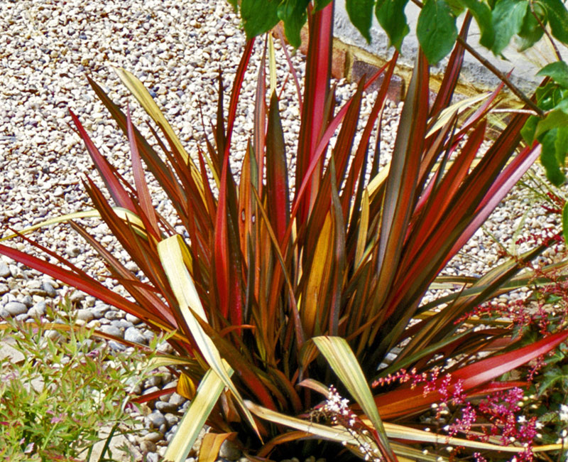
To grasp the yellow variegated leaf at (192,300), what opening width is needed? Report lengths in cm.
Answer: around 4.2 centimetres
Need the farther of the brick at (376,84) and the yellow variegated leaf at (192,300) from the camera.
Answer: the brick
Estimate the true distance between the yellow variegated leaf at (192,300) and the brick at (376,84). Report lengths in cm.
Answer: around 160.0 centimetres
